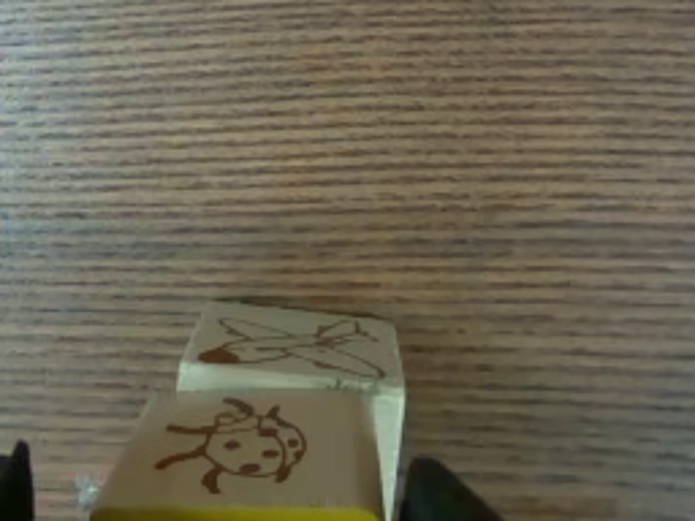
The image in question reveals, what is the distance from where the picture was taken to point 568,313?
14.9cm

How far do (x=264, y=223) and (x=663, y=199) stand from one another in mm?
62

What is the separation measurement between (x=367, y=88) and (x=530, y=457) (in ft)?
0.22

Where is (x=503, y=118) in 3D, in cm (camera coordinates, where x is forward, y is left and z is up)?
(14.1, -2.4, 2.2)

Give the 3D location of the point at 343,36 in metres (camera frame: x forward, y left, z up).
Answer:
(0.138, 0.001, 0.035)

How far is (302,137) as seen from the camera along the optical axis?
142 millimetres

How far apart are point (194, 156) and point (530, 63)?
0.180ft

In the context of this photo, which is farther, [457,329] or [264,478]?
[457,329]

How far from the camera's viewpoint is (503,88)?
0.14 metres

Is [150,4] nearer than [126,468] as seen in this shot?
No

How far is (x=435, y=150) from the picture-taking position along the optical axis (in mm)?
142

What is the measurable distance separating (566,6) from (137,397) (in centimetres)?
9.5

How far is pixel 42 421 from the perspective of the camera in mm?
153

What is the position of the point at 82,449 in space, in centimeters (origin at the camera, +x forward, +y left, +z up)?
(15.4, 4.7, -3.3)

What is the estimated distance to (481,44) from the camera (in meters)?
0.14

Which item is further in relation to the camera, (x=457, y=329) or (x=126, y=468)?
(x=457, y=329)

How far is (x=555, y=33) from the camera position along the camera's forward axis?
0.453 ft

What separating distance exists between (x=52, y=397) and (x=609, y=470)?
0.09 meters

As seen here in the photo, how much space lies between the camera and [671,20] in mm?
138

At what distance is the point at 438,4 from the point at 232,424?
7.2 cm

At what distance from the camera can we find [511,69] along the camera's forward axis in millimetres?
139
